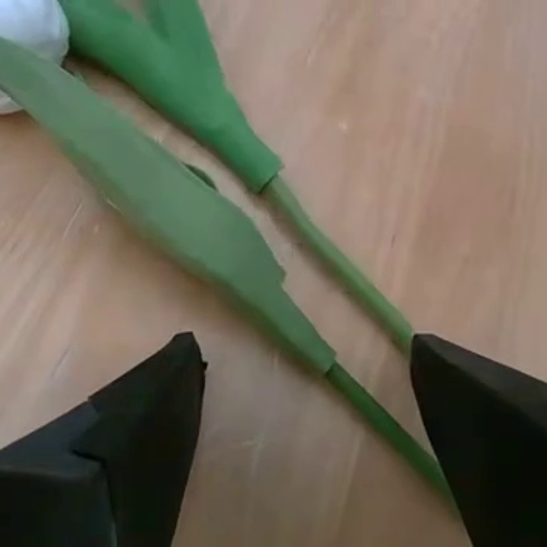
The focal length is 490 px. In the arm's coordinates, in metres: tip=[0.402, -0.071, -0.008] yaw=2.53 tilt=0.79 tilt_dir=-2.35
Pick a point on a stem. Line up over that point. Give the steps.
Stem: at (356, 283)
Where the gripper would land: (303, 364)
Gap right in the picture ≈ 0.012 m
Gap up in the picture ≈ 0.017 m
Picture right, in the arm's axes = (cos(yaw), sin(yaw)) = (cos(2.53), sin(2.53)) = (-0.819, 0.574)
Picture up, in the arm's axes = (-sin(yaw), cos(yaw)) = (-0.574, -0.819)
Move = gap right × picture right + gap up × picture up = 0.012 × (-0.819, 0.574) + 0.017 × (-0.574, -0.819) = (-0.020, -0.007) m
Target = tip + move = (0.402, -0.071) + (-0.020, -0.007) = (0.382, -0.078) m
Distance to move = √((-0.020)² + (-0.007)²) = 0.021 m
Already lined up (within 0.02 m)? 0.021 ≥ 0.02, so no
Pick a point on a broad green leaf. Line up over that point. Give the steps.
Broad green leaf: at (178, 211)
Where the gripper would land: (303, 364)
Gap right in the picture ≈ -0.028 m
Gap up in the picture ≈ 0.027 m
Picture right, in the arm's axes = (cos(yaw), sin(yaw)) = (cos(2.53), sin(2.53)) = (-0.819, 0.574)
Picture up, in the arm's axes = (-sin(yaw), cos(yaw)) = (-0.574, -0.819)
Move = gap right × picture right + gap up × picture up = -0.028 × (-0.819, 0.574) + 0.027 × (-0.574, -0.819) = (0.007, -0.038) m
Target = tip + move = (0.402, -0.071) + (0.007, -0.038) = (0.409, -0.109) m
Distance to move = √(0.007² + (-0.038)²) = 0.039 m
Already lined up (within 0.02 m)? 0.039 ≥ 0.02, so no
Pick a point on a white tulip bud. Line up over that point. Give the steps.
White tulip bud: at (29, 22)
Where the gripper would land: (303, 364)
Gap right in the picture ≈ -0.066 m
Gap up in the picture ≈ 0.073 m
Picture right, in the arm's axes = (cos(yaw), sin(yaw)) = (cos(2.53), sin(2.53)) = (-0.819, 0.574)
Picture up, in the arm's axes = (-sin(yaw), cos(yaw)) = (-0.574, -0.819)
Move = gap right × picture right + gap up × picture up = -0.066 × (-0.819, 0.574) + 0.073 × (-0.574, -0.819) = (0.012, -0.098) m
Target = tip + move = (0.402, -0.071) + (0.012, -0.098) = (0.414, -0.169) m
Distance to move = √(0.012² + (-0.098)²) = 0.099 m
Already lined up (within 0.02 m)? 0.099 ≥ 0.02, so no
